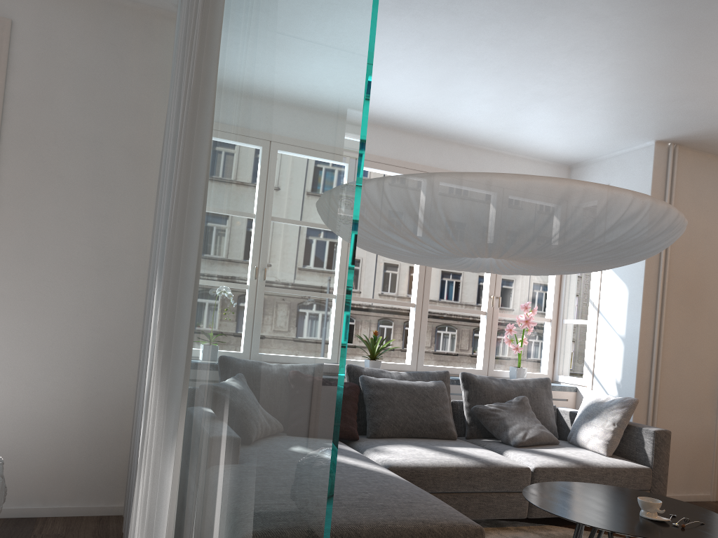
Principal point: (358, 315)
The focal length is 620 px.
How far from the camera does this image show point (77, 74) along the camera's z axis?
3286mm

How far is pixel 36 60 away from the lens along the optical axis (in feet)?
10.5

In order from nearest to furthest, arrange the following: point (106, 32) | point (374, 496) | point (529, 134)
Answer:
point (374, 496) < point (106, 32) < point (529, 134)

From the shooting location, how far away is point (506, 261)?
268 cm

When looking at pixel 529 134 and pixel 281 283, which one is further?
pixel 529 134

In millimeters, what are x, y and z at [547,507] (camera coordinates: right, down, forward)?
(769, 785, 2532)

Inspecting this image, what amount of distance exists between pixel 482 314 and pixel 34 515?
143 inches

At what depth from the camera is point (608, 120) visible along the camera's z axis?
445cm

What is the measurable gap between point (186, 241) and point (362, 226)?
0.75 meters

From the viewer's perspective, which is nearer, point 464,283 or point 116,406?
point 116,406

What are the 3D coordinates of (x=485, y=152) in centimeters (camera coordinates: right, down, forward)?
(109, -141, 533)

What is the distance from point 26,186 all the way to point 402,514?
2502 mm

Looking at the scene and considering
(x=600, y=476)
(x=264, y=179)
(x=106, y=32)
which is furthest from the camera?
(x=600, y=476)

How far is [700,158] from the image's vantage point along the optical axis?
4963 millimetres

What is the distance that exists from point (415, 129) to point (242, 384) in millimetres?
4104

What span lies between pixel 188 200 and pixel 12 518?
2.33 m

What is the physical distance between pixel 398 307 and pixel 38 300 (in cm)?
5167

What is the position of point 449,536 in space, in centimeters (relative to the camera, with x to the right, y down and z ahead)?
(34, 84, 236)

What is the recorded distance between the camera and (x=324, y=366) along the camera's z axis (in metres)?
0.86

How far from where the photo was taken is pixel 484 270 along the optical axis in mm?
2826

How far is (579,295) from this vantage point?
5592 centimetres

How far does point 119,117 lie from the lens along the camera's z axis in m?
3.36

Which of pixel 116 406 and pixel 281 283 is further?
pixel 116 406
